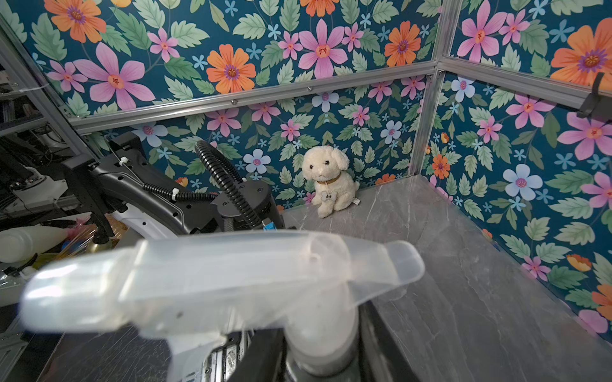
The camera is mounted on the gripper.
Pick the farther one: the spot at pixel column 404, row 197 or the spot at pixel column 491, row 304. the spot at pixel column 404, row 197
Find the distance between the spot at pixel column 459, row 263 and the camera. 59.3 centimeters
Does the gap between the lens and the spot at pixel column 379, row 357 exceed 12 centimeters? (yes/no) no
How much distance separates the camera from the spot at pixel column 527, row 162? 52.0 centimeters
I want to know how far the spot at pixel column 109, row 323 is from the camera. 7.0 centimeters
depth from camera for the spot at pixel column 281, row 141 70.3 centimeters
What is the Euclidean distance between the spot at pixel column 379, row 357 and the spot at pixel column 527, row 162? 68.2 centimeters
